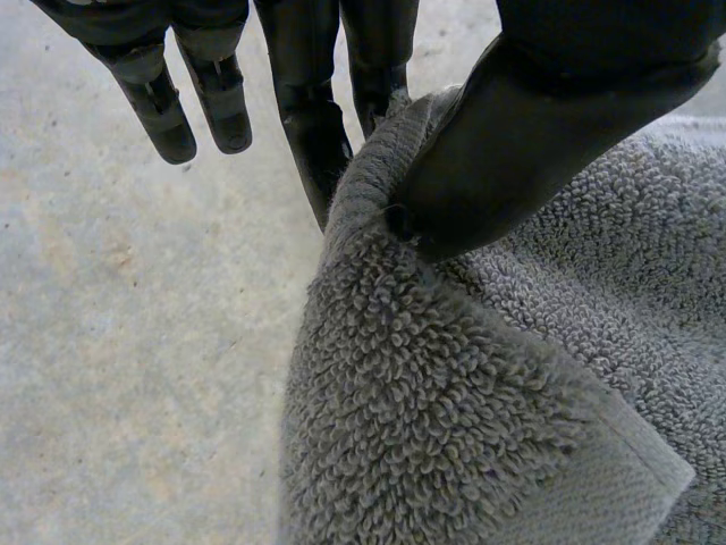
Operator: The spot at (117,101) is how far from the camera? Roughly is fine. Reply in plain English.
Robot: The z-distance from the camera to the spot at (117,101) is 55 centimeters.
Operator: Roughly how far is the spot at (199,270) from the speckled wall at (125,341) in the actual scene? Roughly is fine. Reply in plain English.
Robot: Going straight from the spot at (199,270) to the speckled wall at (125,341) covers 12 centimeters.
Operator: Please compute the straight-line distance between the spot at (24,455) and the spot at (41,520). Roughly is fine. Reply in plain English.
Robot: A string stretched from the spot at (24,455) to the spot at (41,520) would measure 7 centimeters.
